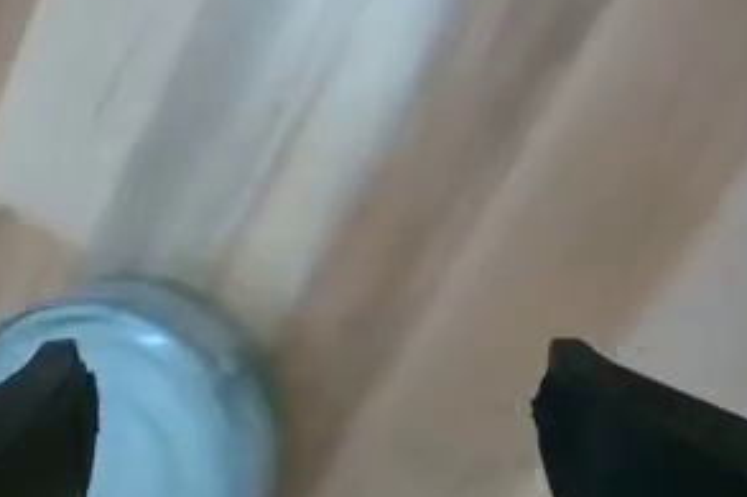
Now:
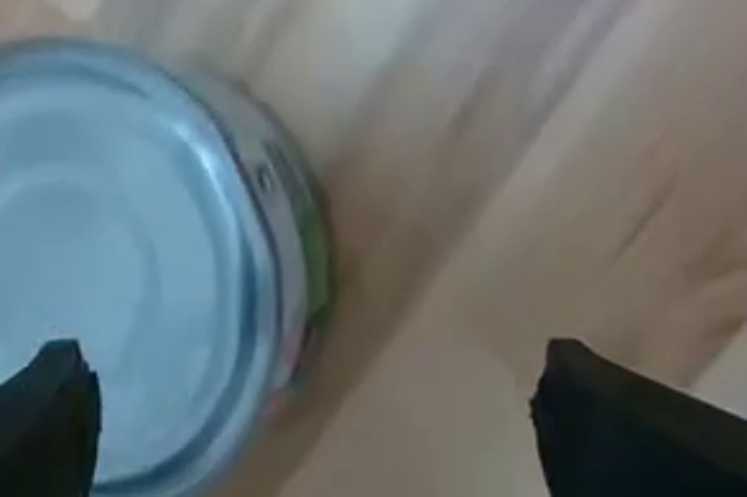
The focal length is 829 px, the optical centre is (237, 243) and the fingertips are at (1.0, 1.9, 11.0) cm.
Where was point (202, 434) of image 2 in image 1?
out of view
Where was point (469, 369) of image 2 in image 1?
[391, 485]
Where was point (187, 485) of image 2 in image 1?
out of view
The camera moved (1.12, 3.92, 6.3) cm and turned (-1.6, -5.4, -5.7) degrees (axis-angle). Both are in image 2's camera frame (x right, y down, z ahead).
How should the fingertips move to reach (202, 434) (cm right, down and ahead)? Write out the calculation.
Same point in image 1: out of view, so can't triangulate
Depth: about 14.5 cm
Right of the camera = (x - centre x) * depth / focal length = (202 - 237) * 14.5 / 829 = -0.6 cm
Down from the camera = (y - centre y) * depth / focal length = (434 - 243) * 14.5 / 829 = 3.3 cm
Offset = (right, down, depth) - fingertips = (-0.6, 3.3, 14.5) - (1.0, 1.9, 11.0) = (-1.6, 1.4, 3.5) cm
Would closing now pinch that exact spot? no
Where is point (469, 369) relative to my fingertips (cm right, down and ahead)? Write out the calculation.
Same point in image 1: (391, 485)
Lens distortion: small
With the camera's turn undone = (391, 485) rotated by (1.6, 5.4, 5.7) degrees = (448, 483)
Parallax in y = 483 - 369 = 114 px
Pixels from centre = 483 - 243 = 240 px
Depth = (focal length * move down - pixels from centre * move ahead) / parallax = (829 * 3.92 - 240 * 6.3) / 114 = (3249.68 - 1512) / 114 = 1737.68 / 114 = 15.2 cm
Right of the camera = (x - centre x) * depth / focal length = (469 - 237) * 15.2 / 829 = 4.3 cm
Down from the camera = (y - centre y) * depth / focal length = (369 - 243) * 15.2 / 829 = 2.3 cm
Offset = (right, down, depth) - fingertips = (4.3, 2.3, 15.2) - (1.0, 1.9, 11.0) = (3.3, 0.4, 4.2) cm
Would closing now pinch that exact spot? no
